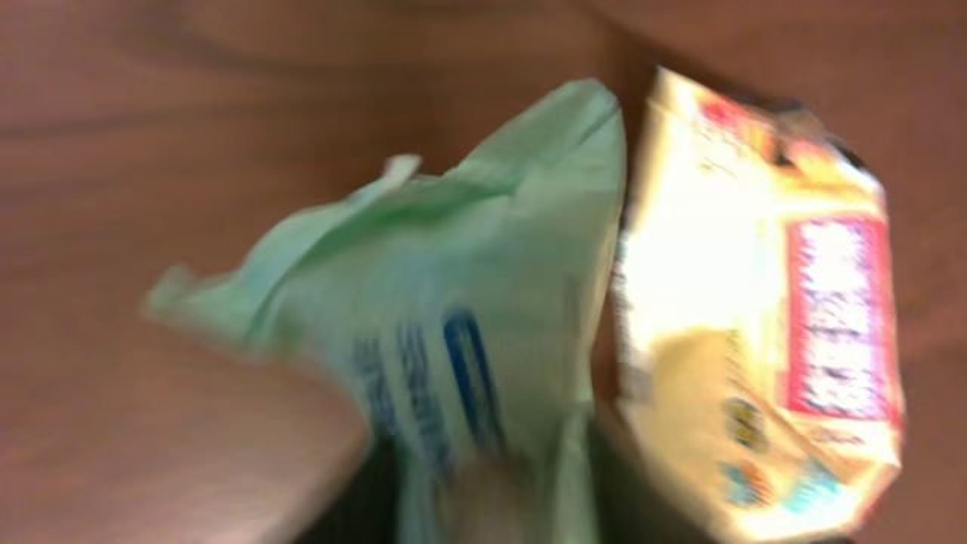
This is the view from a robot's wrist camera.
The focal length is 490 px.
how far till the fingertips are even with the orange-and-white snack packet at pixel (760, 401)
Answer in mm. Leave out the unit. -> 91
Should you shift left or right to be lined up with the orange-and-white snack packet? -> right
